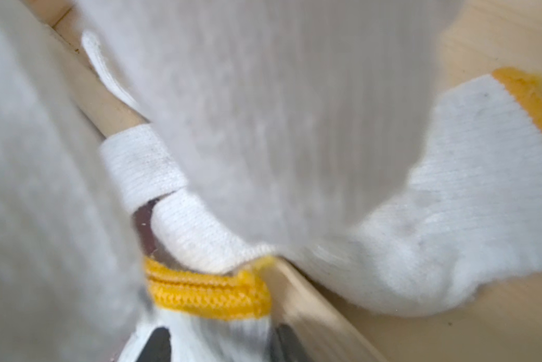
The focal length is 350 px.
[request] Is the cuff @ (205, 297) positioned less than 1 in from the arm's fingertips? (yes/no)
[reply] yes
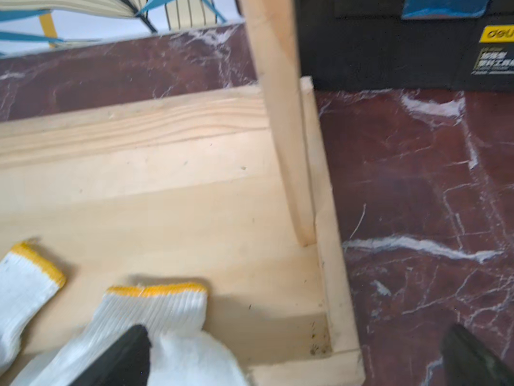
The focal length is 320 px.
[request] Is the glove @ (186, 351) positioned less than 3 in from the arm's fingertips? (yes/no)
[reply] no
